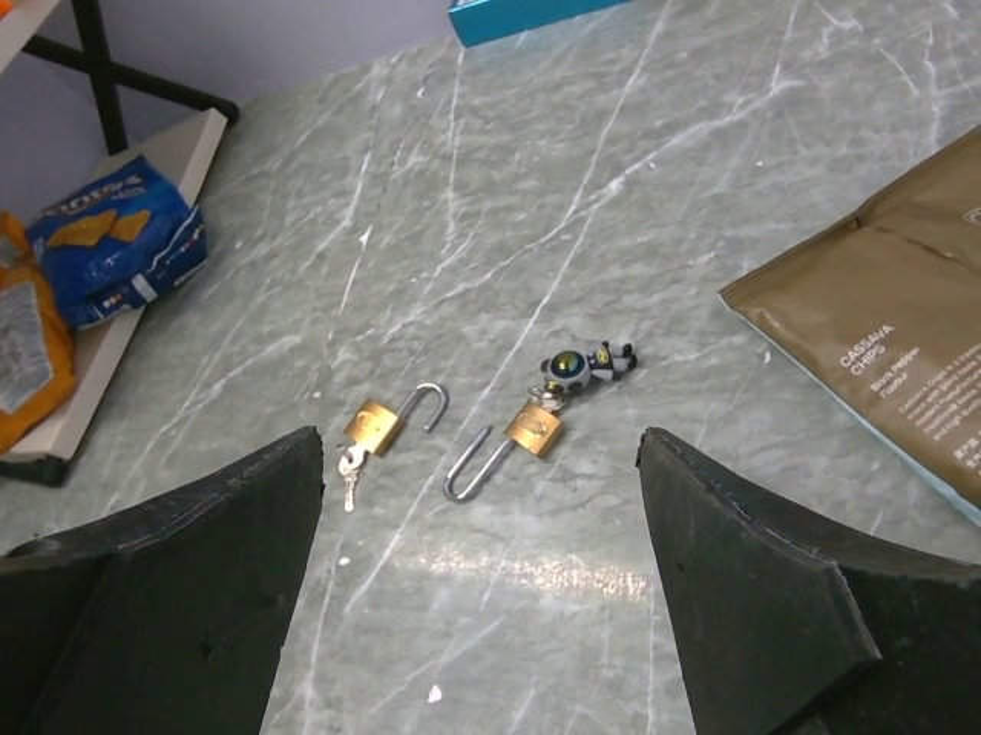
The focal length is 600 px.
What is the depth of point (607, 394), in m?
0.374
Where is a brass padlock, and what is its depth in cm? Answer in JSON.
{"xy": [532, 429], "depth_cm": 37.0}
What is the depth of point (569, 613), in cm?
32.0
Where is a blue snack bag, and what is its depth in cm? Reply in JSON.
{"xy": [120, 241], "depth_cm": 59.5}
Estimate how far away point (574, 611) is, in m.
0.319
